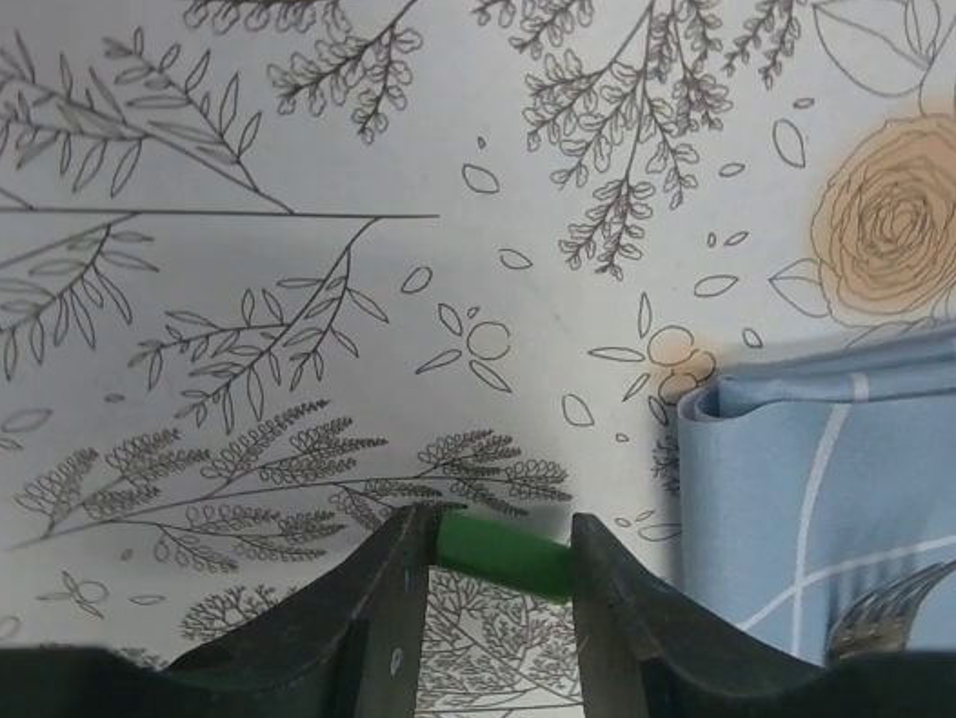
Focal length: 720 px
<question>How far must I translate sideways so my jaws align with the small green cap located at column 493, row 551? Use m. Answer in a sentence.</question>
<answer>Centering the tool tip on the small green cap located at column 493, row 551 calls for a sideways translation of 0.001 m to the left.</answer>
<question>Could you tell me how far to the left or right the fork located at column 876, row 622 is from the fingers? Use m. Answer in a sentence.</question>
<answer>The lateral shift required before the jaws line up with the fork located at column 876, row 622 is 0.097 m to the right.</answer>
